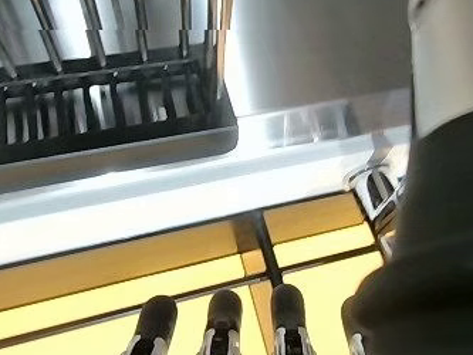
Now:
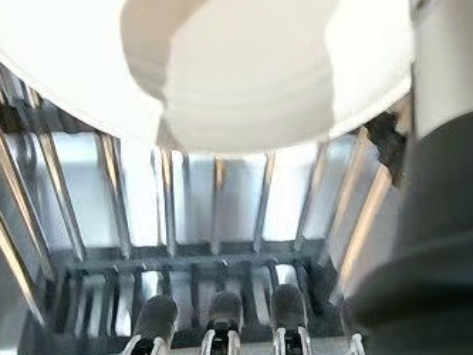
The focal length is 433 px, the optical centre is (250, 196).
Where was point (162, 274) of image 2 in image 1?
[55, 93]
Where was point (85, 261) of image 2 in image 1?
out of view
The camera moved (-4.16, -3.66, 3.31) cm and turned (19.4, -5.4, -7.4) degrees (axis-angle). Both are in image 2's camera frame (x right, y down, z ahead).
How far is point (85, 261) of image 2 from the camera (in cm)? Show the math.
Match in image 1: out of view, so can't triangulate
Estimated depth ≈ 29.1 cm
